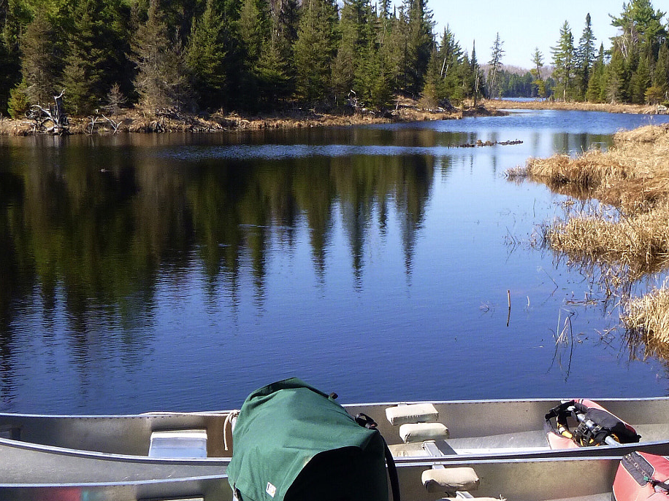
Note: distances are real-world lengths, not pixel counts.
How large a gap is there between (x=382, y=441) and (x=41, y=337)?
1012 centimetres

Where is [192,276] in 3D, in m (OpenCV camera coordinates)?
(-3.20, 0.57, 20.64)

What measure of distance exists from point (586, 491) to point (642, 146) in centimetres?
3408

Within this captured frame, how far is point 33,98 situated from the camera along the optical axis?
6087 cm

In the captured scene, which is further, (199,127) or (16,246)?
(199,127)

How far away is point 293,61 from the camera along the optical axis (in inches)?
3090

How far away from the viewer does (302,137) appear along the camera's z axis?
6330 cm

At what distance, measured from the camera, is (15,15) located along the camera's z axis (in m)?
67.8

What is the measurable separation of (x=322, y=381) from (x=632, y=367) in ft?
16.7

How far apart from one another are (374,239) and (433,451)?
16.6 meters

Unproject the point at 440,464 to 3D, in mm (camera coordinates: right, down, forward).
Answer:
(968, 1952, 8211)

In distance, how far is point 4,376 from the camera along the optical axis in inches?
535

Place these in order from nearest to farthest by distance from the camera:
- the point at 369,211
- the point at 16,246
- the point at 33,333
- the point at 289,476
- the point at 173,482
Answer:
the point at 289,476 < the point at 173,482 < the point at 33,333 < the point at 16,246 < the point at 369,211

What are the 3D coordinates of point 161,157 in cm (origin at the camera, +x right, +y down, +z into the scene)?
(-875, -477, 4607)

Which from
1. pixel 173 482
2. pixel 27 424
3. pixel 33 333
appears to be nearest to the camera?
pixel 173 482

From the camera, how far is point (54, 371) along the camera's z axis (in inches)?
546

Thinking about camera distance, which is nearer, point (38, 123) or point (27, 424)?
point (27, 424)

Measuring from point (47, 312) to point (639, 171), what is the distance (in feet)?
73.2

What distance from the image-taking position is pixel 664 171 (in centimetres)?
3049

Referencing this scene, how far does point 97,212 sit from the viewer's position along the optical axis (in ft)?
94.2

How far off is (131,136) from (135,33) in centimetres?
1077

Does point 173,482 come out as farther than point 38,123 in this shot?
No

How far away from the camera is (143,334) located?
16.0m
